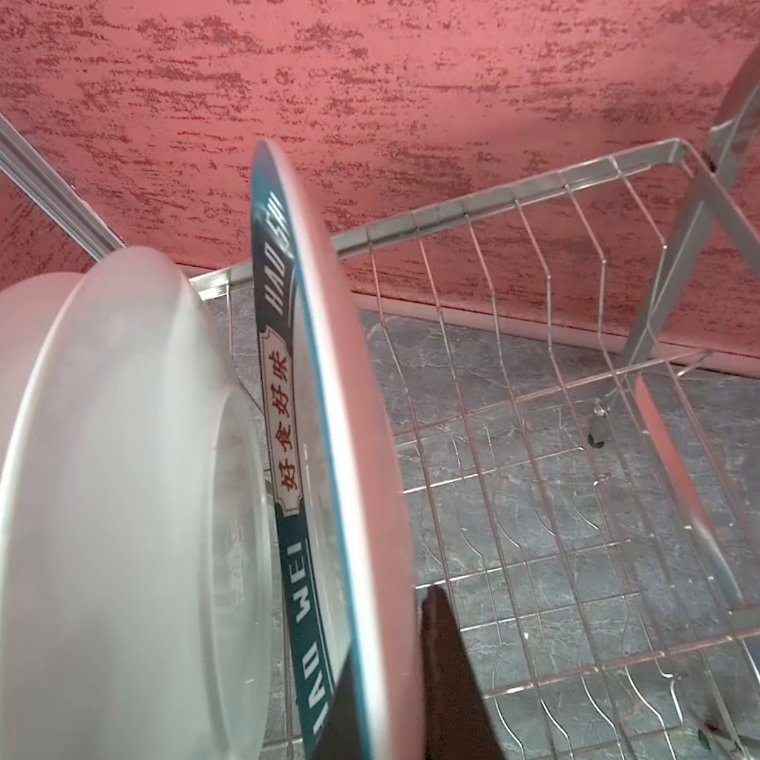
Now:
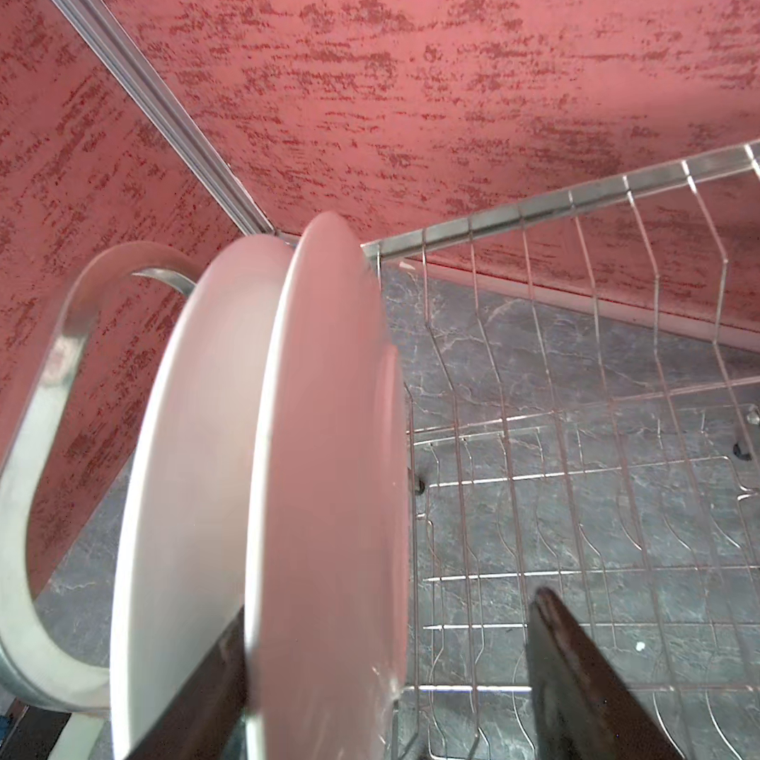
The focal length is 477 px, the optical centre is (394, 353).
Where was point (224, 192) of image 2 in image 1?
[69, 216]
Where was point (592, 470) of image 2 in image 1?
[471, 475]
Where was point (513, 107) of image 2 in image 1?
[368, 131]
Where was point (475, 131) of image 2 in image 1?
[335, 154]
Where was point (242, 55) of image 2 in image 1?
[75, 68]
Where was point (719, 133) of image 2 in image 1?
[549, 159]
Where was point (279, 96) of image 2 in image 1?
[124, 113]
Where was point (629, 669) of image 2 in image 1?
[515, 661]
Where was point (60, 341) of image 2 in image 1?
out of view
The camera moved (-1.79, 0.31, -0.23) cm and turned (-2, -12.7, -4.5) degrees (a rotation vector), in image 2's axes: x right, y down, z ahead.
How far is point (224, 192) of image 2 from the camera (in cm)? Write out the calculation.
Same point in image 1: (69, 216)
Lens distortion: small, but non-square pixels can throw off triangulation
Depth by eye ≈ 76.2 cm
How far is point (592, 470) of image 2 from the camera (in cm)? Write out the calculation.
Same point in image 1: (471, 475)
Lens distortion: small, but non-square pixels can throw off triangulation
Depth by eye ≈ 47.0 cm
